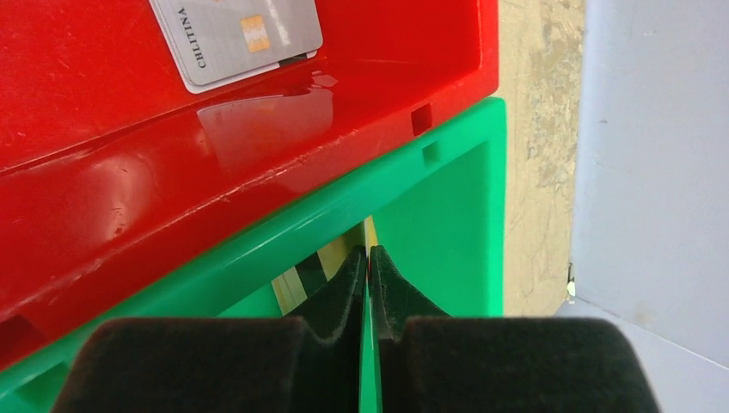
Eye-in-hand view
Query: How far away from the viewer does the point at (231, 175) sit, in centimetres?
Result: 7
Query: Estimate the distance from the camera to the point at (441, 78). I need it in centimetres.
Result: 10
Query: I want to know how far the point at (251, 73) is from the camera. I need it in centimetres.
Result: 14
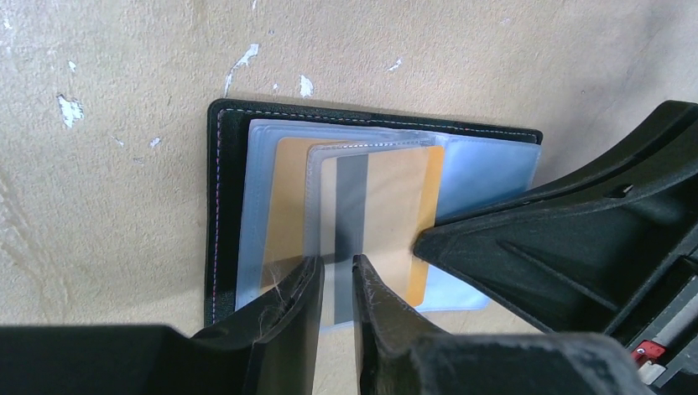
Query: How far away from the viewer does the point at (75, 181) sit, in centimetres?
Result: 11
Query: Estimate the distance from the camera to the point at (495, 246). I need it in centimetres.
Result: 15
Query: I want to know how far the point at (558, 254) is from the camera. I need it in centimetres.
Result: 15
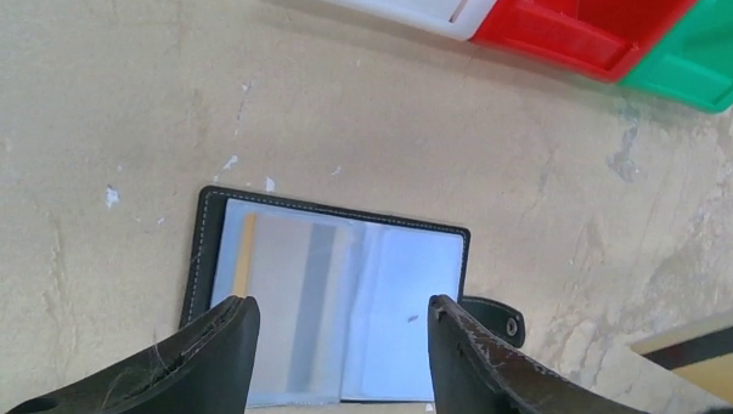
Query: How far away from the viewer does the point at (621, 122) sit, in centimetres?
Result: 38
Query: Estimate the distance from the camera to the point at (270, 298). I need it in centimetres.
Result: 25
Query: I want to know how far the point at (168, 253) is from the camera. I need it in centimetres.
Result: 24
